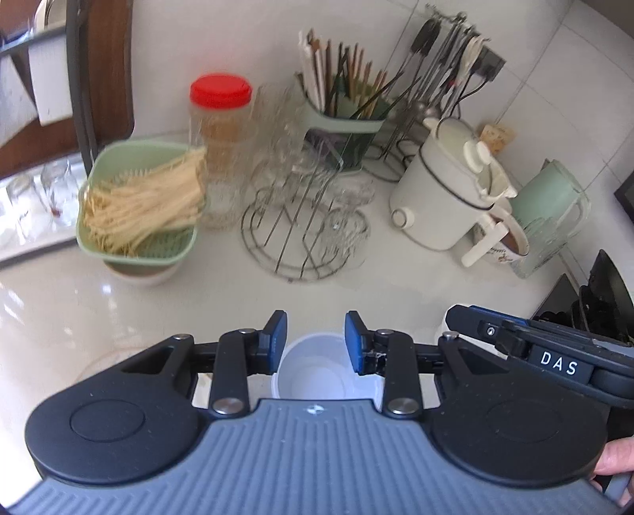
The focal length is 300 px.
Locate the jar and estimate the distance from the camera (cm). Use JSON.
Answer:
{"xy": [222, 159], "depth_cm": 36.9}

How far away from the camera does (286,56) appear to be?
0.42 m

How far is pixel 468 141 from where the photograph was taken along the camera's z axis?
17.80 inches

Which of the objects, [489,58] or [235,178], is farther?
[489,58]

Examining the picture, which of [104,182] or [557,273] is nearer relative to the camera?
[104,182]

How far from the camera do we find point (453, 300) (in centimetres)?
48.2

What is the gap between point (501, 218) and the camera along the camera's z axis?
0.62 meters

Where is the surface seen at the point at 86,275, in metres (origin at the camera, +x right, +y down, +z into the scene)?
(-0.299, 0.035, 0.305)

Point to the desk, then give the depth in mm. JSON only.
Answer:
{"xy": [99, 317], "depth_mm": 285}

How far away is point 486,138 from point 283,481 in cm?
106.8

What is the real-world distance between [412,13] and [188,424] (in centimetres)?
65.2

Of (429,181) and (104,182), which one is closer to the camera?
(104,182)

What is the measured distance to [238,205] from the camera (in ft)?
1.34

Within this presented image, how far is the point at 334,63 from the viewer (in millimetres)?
421

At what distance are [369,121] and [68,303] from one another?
1.758 ft

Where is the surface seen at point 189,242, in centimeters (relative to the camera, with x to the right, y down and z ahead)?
(-12.3, -0.6, 27.2)

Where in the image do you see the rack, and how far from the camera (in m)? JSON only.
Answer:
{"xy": [301, 242], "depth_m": 0.450}

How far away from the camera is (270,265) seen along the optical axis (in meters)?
0.41

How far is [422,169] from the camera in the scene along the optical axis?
1.540 ft

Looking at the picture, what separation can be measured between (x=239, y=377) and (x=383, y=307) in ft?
1.25
